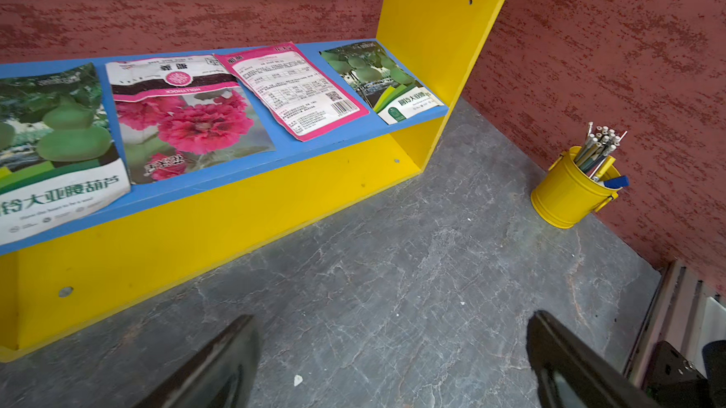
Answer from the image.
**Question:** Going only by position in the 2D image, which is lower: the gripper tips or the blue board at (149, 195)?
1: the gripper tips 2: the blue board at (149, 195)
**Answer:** 1

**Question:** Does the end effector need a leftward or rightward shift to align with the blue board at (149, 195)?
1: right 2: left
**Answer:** 2

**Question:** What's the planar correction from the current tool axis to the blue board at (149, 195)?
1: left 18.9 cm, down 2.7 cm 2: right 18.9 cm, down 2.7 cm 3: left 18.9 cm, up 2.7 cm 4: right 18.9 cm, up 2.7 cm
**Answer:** 1

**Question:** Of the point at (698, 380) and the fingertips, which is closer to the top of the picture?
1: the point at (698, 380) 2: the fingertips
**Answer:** 2

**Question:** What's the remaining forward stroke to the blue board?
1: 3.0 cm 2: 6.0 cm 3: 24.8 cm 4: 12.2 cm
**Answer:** 4

